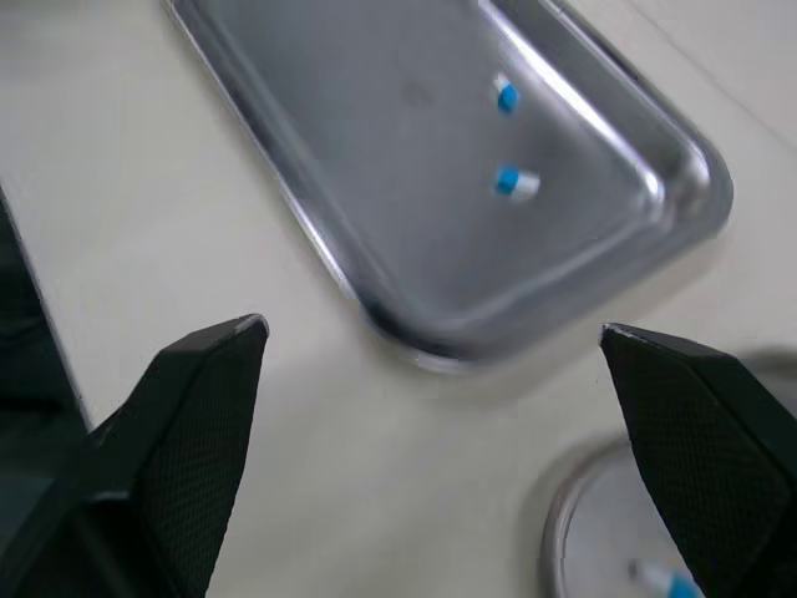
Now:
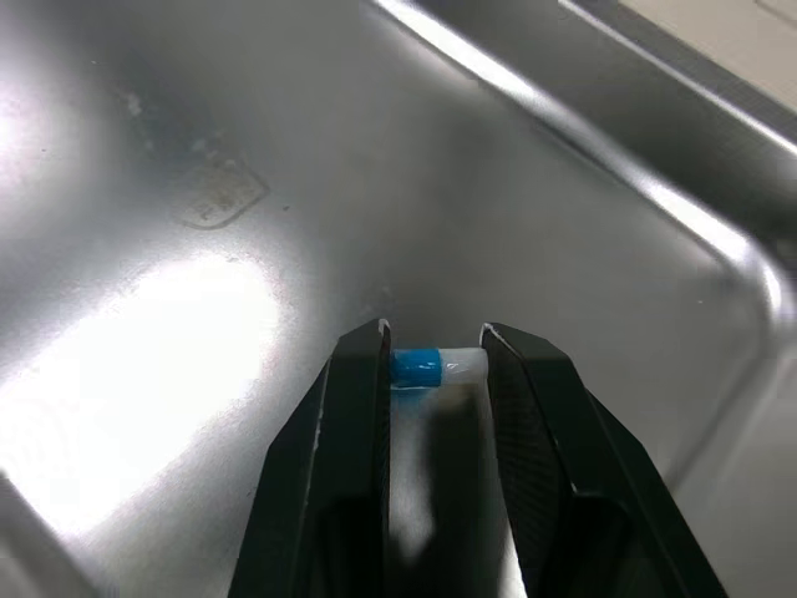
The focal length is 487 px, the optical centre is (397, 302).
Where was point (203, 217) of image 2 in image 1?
[408, 102]
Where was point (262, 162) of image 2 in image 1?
[437, 87]
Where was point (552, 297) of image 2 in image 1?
[559, 176]
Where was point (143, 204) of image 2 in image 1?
[383, 91]
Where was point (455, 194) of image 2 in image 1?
[524, 124]
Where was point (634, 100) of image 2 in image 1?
[625, 99]
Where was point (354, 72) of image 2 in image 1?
[489, 60]
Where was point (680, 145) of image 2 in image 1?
[643, 124]
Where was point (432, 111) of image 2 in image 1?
[524, 86]
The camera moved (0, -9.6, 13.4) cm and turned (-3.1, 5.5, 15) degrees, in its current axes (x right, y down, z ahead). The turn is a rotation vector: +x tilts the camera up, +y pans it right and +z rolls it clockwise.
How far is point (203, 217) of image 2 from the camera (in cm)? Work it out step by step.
Same point in image 1: (408, 102)
Lens distortion: small
Corrected for the turn = (408, 102) rotated by (3.1, -5.5, -15) degrees = (304, 79)
Disparity in y = 79 - 217 = -138 px
Pixels from centre = 79 - 302 = -223 px
Depth = (focal length × move down - pixels from centre × move ahead) / disparity = (487 × (-9.6) - (-223) × 13.4) / (-138) = (-4675.2 - (-2988.2)) / (-138) = -1687 / (-138) = 12.2 cm
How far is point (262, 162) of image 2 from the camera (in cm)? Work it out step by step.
Same point in image 1: (437, 87)
Lens distortion: small
Corrected for the turn = (437, 87) rotated by (3.1, -5.5, -15) degrees = (329, 57)
Disparity in y = 57 - 162 = -105 px
Pixels from centre = 57 - 302 = -245 px
Depth = (focal length × move down - pixels from centre × move ahead) / disparity = (487 × (-9.6) - (-245) × 13.4) / (-105) = (-4675.2 - (-3283)) / (-105) = -1392.2 / (-105) = 13.3 cm
